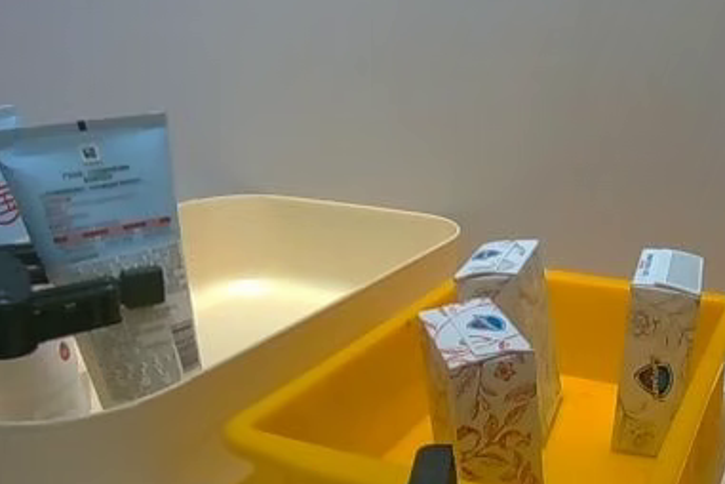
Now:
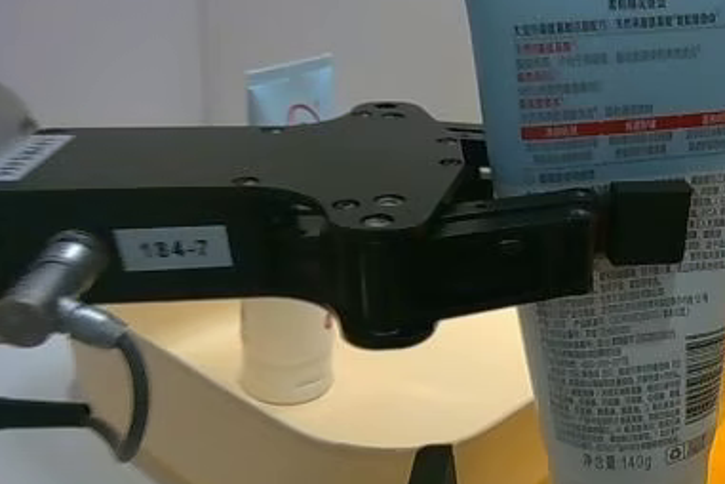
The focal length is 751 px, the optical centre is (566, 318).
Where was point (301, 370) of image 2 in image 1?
[45, 400]
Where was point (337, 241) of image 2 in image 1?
moved
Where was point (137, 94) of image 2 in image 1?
out of view
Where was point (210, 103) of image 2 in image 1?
out of view
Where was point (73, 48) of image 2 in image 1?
out of view
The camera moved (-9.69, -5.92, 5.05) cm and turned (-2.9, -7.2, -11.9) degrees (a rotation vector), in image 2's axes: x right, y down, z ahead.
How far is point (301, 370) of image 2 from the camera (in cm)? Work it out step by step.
Match in image 1: (45, 400)
Lens distortion: too large to triangulate
Estimated depth ≈ 39.7 cm
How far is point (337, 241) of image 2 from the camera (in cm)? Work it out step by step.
Match in image 1: it moved, so can't triangulate
Estimated depth ≈ 13.1 cm
